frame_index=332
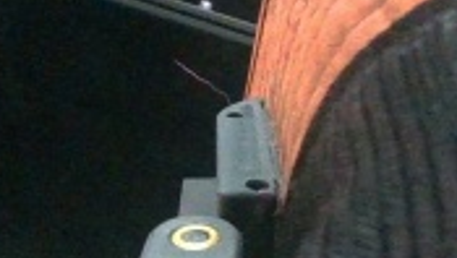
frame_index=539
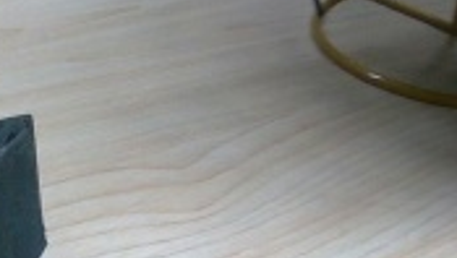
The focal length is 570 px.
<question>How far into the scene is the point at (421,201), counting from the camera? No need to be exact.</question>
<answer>The point at (421,201) sits about 0.2 m away.</answer>
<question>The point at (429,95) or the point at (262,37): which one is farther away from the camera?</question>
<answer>The point at (262,37).</answer>
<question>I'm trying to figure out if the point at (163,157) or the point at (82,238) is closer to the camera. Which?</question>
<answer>The point at (82,238), by the look of it.</answer>
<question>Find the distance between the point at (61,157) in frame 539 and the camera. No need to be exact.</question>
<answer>Close to 0.2 m.</answer>
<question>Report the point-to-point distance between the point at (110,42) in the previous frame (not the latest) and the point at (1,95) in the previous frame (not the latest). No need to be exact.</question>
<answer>Close to 0.3 m.</answer>
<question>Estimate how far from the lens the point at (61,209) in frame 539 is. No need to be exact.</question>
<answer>Estimated at 0.2 m.</answer>
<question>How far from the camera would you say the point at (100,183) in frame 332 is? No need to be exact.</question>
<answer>About 1.4 m from the camera.</answer>
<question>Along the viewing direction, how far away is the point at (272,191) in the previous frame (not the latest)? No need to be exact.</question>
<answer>0.1 m, roughly.</answer>
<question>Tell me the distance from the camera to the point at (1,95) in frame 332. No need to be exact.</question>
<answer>Somewhere near 1.4 m.</answer>
